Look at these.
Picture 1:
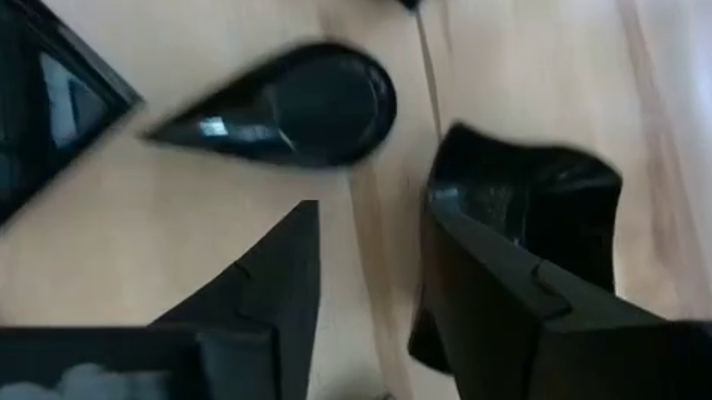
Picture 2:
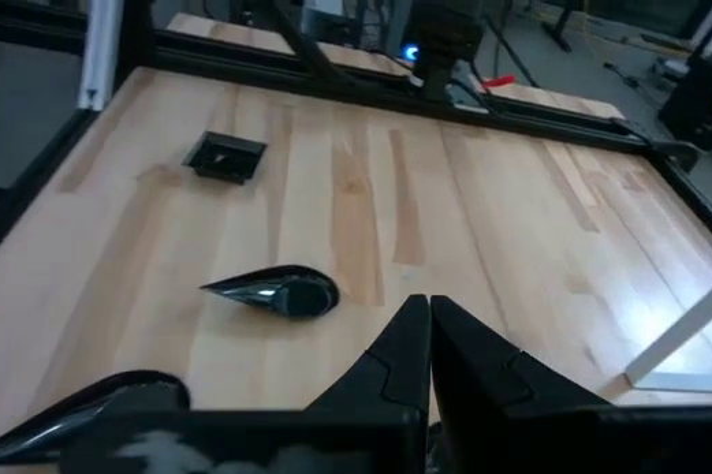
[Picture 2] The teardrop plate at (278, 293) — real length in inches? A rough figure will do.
About 4 inches, I think.
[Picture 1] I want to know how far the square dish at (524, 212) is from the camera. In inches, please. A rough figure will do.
Its depth is about 8 inches.
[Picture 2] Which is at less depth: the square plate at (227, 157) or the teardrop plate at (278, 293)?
That's the teardrop plate.
